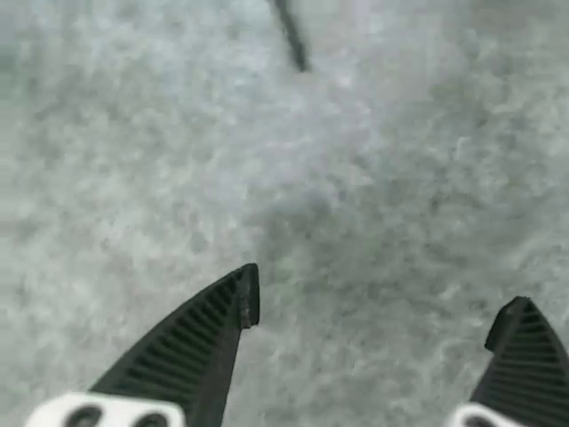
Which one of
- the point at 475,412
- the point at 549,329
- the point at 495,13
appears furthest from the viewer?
the point at 495,13

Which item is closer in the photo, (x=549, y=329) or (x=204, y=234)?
(x=549, y=329)

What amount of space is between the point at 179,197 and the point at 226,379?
0.184 ft

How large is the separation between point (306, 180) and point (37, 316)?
97mm

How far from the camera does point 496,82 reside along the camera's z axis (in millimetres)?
125

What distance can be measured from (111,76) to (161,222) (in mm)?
46

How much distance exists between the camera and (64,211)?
4.94 inches

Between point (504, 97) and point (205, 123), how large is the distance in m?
0.093

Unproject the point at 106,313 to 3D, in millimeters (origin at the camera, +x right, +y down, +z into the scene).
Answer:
(-60, 32, 130)

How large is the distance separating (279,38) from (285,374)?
0.353ft

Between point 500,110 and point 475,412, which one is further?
point 500,110

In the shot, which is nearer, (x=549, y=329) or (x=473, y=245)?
(x=549, y=329)

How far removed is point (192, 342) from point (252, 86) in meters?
0.075

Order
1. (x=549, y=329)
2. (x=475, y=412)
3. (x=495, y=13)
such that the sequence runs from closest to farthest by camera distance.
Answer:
1. (x=475, y=412)
2. (x=549, y=329)
3. (x=495, y=13)

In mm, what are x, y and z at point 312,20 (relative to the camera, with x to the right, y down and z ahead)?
(6, -57, 119)

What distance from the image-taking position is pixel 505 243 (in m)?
0.133

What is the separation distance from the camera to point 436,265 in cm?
13.3

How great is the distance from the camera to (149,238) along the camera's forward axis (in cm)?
12.8

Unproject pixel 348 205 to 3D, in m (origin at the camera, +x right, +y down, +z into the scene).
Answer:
(0.018, -0.003, 0.128)

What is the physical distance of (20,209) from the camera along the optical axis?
125 millimetres

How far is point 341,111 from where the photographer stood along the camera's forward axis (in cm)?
12.4

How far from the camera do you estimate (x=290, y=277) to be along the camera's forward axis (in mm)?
131

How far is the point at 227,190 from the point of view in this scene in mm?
126
